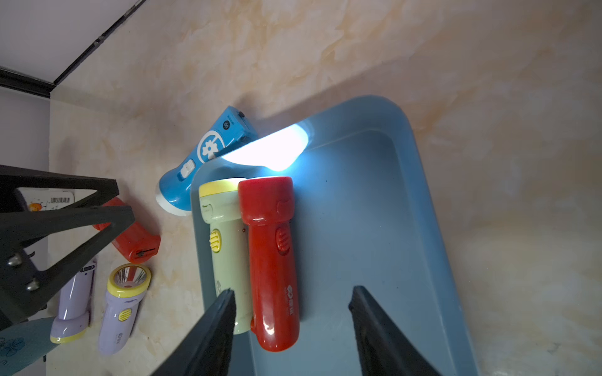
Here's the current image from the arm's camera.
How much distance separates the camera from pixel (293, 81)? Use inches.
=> 8.0 in
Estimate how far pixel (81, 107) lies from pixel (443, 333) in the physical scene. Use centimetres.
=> 68.4 cm
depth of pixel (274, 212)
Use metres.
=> 0.162 m
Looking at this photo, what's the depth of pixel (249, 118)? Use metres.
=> 0.226 m
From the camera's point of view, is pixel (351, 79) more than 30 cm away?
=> no
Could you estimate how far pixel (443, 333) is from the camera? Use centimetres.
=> 13.9 cm
